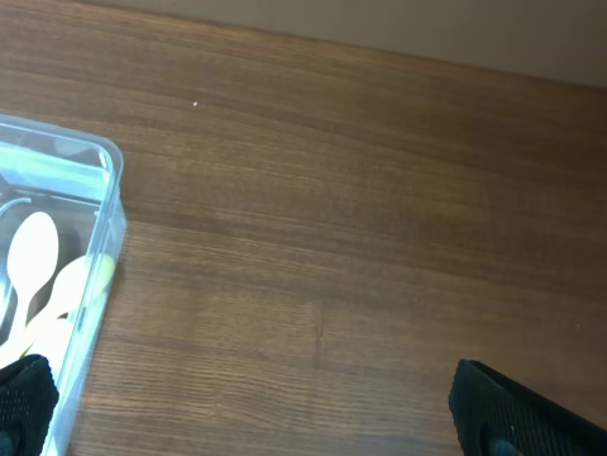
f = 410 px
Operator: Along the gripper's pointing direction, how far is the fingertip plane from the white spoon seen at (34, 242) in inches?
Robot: 8.2
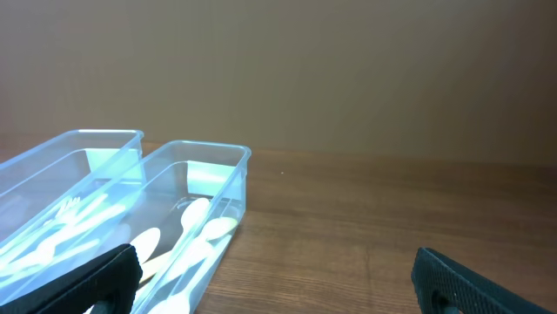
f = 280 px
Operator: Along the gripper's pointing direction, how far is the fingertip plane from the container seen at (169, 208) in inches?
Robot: 11.3
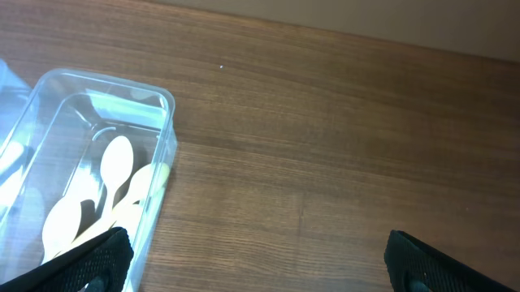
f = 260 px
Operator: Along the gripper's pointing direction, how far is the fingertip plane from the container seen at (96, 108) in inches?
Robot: 9.1
